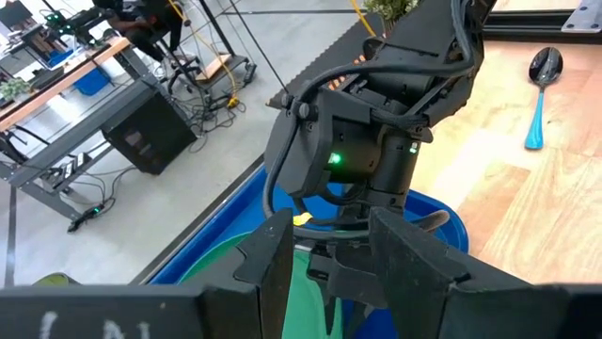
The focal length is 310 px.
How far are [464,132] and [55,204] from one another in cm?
305.1

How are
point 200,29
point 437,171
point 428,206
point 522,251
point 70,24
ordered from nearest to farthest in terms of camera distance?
point 522,251, point 428,206, point 437,171, point 70,24, point 200,29

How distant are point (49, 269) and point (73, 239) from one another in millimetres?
260

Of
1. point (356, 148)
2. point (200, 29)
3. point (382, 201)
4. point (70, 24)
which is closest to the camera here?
point (356, 148)

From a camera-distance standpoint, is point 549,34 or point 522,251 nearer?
point 522,251

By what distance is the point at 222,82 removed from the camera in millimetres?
3153

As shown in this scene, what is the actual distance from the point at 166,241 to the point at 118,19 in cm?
211.2

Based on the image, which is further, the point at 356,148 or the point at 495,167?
the point at 495,167

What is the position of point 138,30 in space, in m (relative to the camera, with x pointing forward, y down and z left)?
(2.806, -1.320, 1.534)

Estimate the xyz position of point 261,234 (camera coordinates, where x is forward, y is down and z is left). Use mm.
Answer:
(83, 17, 12)

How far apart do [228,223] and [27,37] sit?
9.824ft

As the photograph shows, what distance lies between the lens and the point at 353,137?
20.6 centimetres

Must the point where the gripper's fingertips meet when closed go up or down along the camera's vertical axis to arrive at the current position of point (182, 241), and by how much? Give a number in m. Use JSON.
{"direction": "down", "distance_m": 0.419}

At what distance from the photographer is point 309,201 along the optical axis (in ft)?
1.647

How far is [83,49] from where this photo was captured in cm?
240.4

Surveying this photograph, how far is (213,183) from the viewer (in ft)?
7.234

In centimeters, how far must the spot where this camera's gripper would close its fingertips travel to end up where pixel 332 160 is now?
9.2

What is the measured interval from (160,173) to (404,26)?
268.7 cm

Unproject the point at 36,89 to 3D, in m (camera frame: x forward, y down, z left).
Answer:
(2.171, -0.596, 1.927)

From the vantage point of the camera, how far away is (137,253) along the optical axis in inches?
80.40

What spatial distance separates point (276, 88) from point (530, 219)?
8.618 ft

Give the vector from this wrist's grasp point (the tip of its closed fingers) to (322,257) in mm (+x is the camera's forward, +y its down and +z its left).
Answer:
(138, 50, -5)

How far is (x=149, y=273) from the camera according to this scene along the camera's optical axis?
6.142 feet

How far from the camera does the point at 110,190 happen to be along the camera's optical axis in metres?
2.751

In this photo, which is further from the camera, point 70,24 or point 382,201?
point 70,24

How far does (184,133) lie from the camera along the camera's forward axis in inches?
102.05

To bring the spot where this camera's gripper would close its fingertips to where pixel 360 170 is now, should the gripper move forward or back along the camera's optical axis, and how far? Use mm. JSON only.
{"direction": "forward", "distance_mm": 106}
